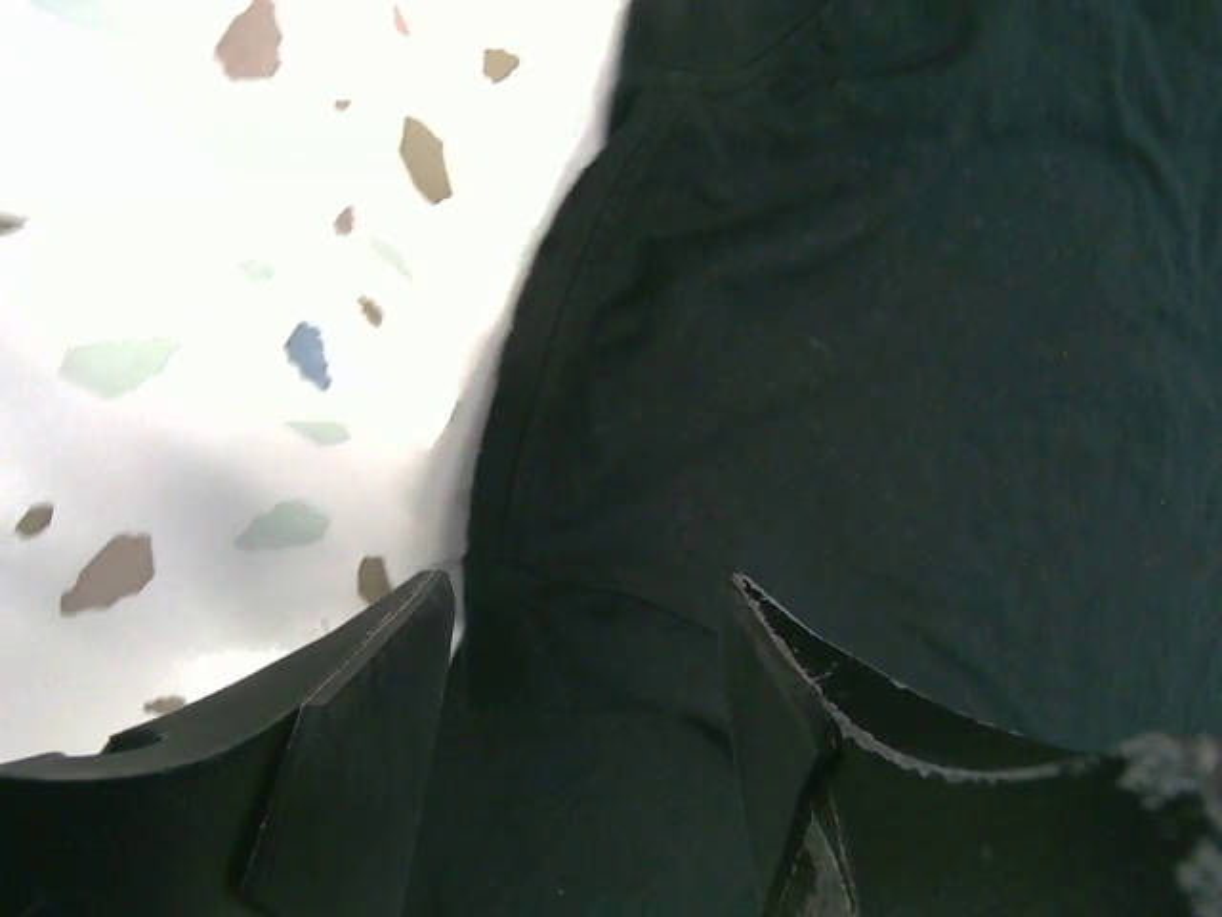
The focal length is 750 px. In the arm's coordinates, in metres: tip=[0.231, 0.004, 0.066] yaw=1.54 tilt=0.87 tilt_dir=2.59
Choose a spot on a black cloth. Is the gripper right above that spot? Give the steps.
Black cloth: at (867, 335)
Going straight down, the gripper lands at: (473, 532)
Error right in the picture ≈ 0.151 m
Error up in the picture ≈ 0.059 m
Picture right, in the arm's axes = (cos(yaw), sin(yaw)) = (cos(1.54), sin(1.54)) = (0.031, 1.000)
Picture up, in the arm's axes = (-sin(yaw), cos(yaw)) = (-1.000, 0.031)
Move = error right × picture right + error up × picture up = 0.151 × (0.031, 1.000) + 0.059 × (-1.000, 0.031) = (-0.054, 0.153) m
Goal = tip + move = (0.231, 0.004) + (-0.054, 0.153) = (0.177, 0.157) m
Distance to move = √((-0.054)² + 0.153²) = 0.162 m
Lined up (within 0.02 m)? 0.162 ≥ 0.02, so no
